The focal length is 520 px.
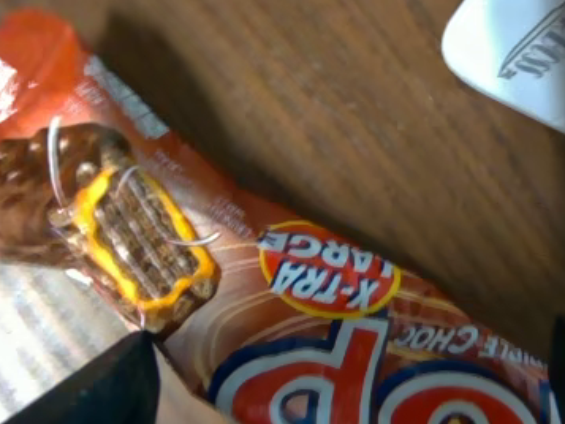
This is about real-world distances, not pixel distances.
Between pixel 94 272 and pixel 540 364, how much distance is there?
85 mm

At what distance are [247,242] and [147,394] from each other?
30 mm

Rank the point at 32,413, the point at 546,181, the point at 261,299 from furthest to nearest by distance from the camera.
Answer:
the point at 546,181, the point at 261,299, the point at 32,413

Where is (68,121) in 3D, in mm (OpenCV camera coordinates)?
(-37, -16, 94)

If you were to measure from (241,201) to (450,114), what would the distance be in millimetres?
55

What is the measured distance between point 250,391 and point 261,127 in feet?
0.188

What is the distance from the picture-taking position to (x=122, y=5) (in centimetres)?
11.9

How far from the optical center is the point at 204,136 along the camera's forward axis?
11.9 cm

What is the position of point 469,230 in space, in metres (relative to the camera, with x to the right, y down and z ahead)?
(0.044, 0.004, 0.118)

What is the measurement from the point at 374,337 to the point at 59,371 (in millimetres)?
72

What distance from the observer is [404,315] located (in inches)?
3.87

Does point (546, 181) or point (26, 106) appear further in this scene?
point (546, 181)

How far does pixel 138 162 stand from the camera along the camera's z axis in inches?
3.67

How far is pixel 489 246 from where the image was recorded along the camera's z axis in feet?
0.387

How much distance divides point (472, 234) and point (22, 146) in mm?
95

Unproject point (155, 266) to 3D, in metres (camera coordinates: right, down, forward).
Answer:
(-0.021, 0.009, 0.091)

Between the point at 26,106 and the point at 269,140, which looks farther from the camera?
the point at 269,140

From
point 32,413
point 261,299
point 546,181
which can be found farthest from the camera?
point 546,181

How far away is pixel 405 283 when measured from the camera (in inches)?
3.98

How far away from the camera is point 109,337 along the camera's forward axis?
4.79 inches

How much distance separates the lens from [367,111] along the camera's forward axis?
0.118 meters

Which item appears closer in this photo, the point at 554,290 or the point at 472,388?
the point at 472,388

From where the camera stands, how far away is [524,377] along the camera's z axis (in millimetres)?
95
